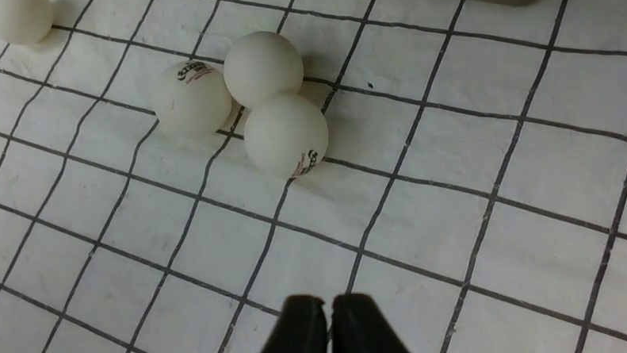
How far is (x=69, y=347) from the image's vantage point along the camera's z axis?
0.362 meters

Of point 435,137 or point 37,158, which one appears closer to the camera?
point 435,137

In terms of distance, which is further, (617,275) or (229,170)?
(229,170)

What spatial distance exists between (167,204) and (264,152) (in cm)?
7.3

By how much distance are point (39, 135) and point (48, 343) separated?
0.128 meters

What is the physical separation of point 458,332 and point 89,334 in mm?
184

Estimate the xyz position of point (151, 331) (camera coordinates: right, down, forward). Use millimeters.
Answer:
(-79, 75, 349)

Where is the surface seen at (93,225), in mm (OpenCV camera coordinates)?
(-118, 26, 386)

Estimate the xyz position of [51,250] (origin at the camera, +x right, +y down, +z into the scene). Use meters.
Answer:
(-0.142, 0.040, 0.390)

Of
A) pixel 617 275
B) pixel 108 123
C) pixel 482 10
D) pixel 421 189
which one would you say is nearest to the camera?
pixel 617 275

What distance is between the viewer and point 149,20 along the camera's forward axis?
1.422 feet

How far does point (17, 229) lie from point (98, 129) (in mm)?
71

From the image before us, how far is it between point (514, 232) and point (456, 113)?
0.064m

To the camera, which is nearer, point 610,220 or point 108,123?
point 610,220

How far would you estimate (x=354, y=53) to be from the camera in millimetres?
370

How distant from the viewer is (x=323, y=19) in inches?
15.21

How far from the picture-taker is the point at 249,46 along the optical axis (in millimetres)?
351

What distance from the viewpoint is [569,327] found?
28.3 centimetres

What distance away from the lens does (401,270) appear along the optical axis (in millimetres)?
315

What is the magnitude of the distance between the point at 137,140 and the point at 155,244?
0.215 ft

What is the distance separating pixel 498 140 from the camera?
1.061ft

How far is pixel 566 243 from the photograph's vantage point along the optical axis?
295mm

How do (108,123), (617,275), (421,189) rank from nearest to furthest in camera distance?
(617,275), (421,189), (108,123)
